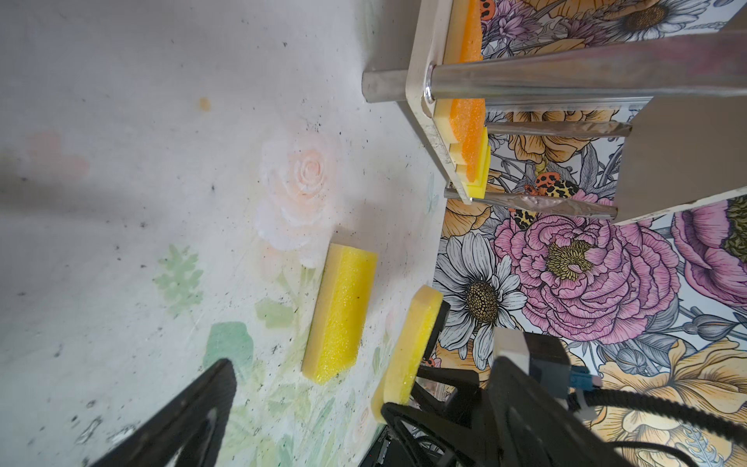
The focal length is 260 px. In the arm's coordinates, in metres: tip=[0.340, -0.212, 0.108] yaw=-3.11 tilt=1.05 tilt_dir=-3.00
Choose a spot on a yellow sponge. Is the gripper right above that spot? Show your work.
Yellow sponge: at (348, 273)
Where the gripper would land: (202, 288)
Gap right in the image ≈ 0.114 m
Gap up in the image ≈ -0.045 m, ignoring height (the point only appears above the landing spot because of the viewpoint)
Image right, in the arm's axes = (cos(yaw), sin(yaw)) = (cos(-3.11), sin(-3.11)) = (-1.000, -0.032)
Image up, in the arm's axes = (-sin(yaw), cos(yaw)) = (0.032, -1.000)
Move = gap right × image right + gap up × image up = 0.114 × (-1.000, -0.032) + (-0.045) × (0.032, -1.000) = (-0.115, 0.041) m
New position = tip + move = (0.340, -0.212) + (-0.115, 0.041) = (0.225, -0.171) m
Length of the move = √((-0.115)² + 0.041²) = 0.122 m
Lined up (within 0.02 m)? 0.122 ≥ 0.02, so no
